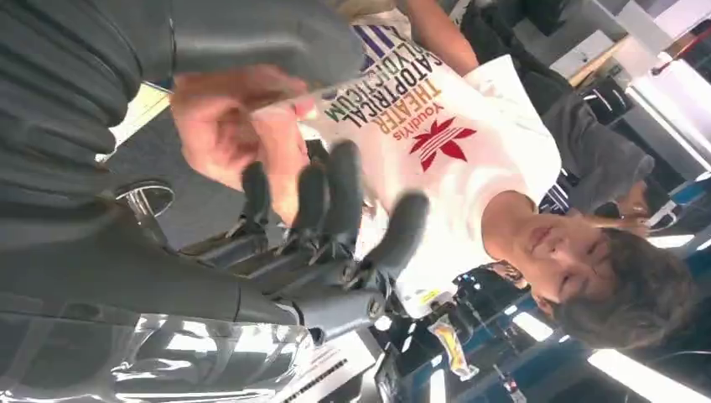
### Estimate how far from the lens the spot at pixel (177, 158) is. Use meters.
That's 1.91 m.

### Is it more than 9 m from the camera to the spot at pixel (356, 343)? True or false?
false

### Ranking the spot at pixel (360, 340) and the spot at pixel (181, 167) by distance from the camera, which comes out farther?
The spot at pixel (360, 340) is more distant.

### How distant is the spot at pixel (360, 340) from the spot at pixel (177, 158) in meters?
Approximately 6.05 m.

